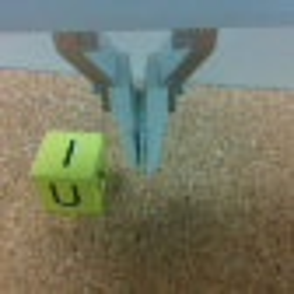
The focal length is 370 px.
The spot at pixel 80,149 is 3.5 centimetres above the table.
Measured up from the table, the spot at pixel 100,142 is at 3.4 centimetres.
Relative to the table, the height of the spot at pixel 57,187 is 2.5 centimetres.
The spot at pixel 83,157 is 3.5 centimetres above the table.
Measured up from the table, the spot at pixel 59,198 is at 1.5 centimetres.
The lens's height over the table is 19.0 centimetres.
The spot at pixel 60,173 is 3.5 centimetres above the table.
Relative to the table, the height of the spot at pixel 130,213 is 0.0 centimetres.
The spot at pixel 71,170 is 3.5 centimetres above the table.
